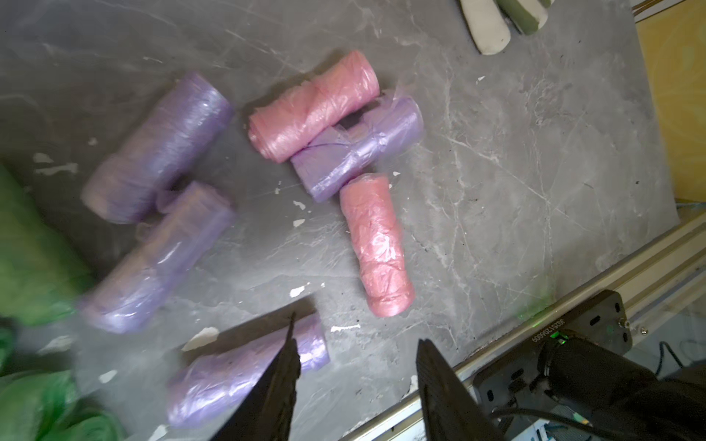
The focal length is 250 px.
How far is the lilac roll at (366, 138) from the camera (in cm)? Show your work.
Real size ≈ 10.5 cm
Edges: (301, 181), (417, 105)
Size in pixels = sqrt((417 - 301)^2 + (181 - 105)^2) = 139 px
Depth = focal length * real size / size in pixels = 250 * 10.5 / 139 = 18.9 cm
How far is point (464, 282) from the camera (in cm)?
24.4
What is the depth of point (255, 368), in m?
0.169
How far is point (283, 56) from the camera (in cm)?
20.2
